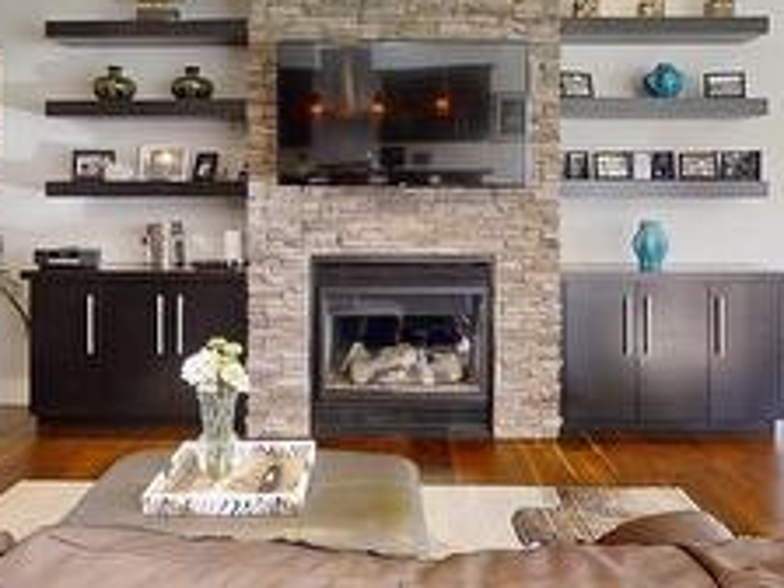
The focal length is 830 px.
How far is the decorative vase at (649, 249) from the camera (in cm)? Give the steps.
Edge pixels: (649, 219), (649, 272)
True size ≈ 29.9 cm
Apparent size = 272 - 219 = 53 px
Distance from the camera = focal length * true size / apparent size = 830 * 29.9 / 53 = 468.2 cm
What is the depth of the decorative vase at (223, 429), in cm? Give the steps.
Edge pixels: (220, 387), (220, 479)
True size ≈ 28.9 cm
Apparent size = 479 - 387 = 92 px
Distance from the camera = focal length * true size / apparent size = 830 * 28.9 / 92 = 260.7 cm
